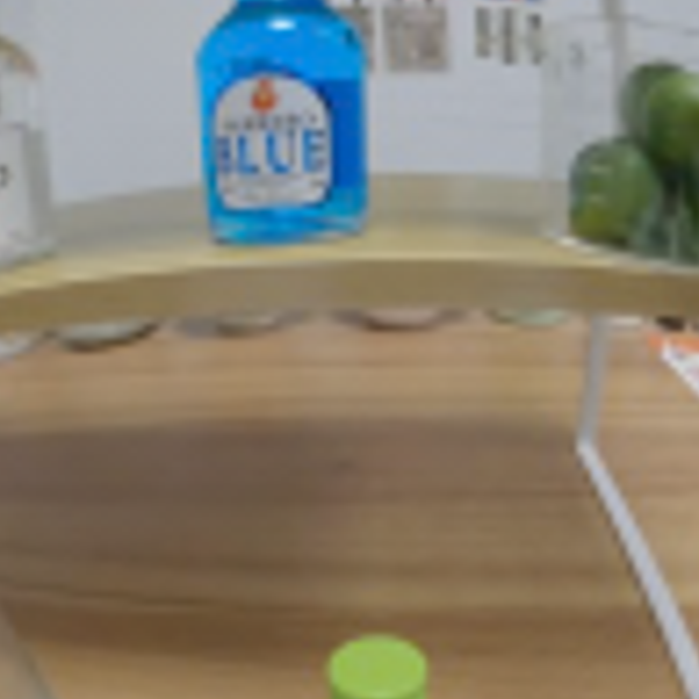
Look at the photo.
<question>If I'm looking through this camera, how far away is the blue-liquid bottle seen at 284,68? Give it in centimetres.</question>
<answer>12.6</answer>
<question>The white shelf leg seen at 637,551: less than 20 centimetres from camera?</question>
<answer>no</answer>
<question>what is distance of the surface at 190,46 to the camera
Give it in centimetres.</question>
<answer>175.2</answer>
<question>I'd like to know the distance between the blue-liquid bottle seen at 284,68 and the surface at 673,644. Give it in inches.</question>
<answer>9.5</answer>
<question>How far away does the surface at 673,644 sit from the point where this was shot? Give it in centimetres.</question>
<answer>20.7</answer>
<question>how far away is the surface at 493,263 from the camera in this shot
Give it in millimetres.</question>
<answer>125</answer>
